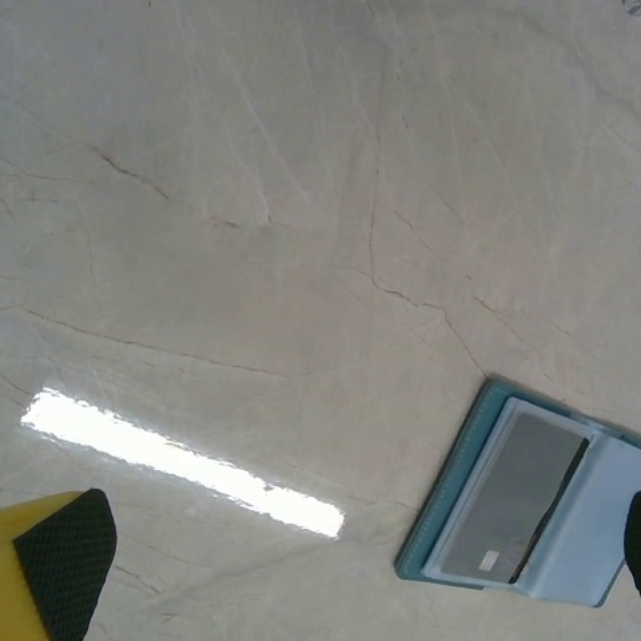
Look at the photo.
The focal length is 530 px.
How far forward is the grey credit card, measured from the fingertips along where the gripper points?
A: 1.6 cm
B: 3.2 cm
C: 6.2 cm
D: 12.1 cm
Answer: D
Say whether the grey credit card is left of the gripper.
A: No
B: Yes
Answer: A
